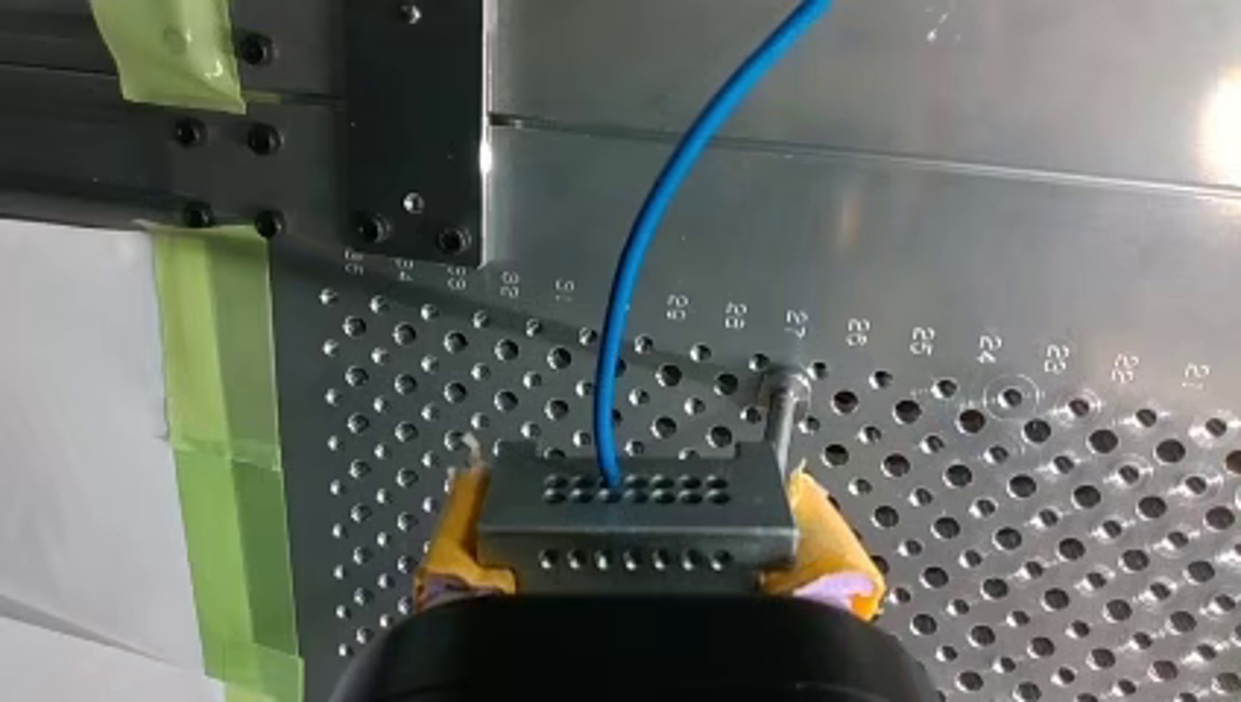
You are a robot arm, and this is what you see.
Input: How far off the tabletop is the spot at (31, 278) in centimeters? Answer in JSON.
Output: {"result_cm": 0.0}
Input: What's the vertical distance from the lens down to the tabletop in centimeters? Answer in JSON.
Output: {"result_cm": 28.4}
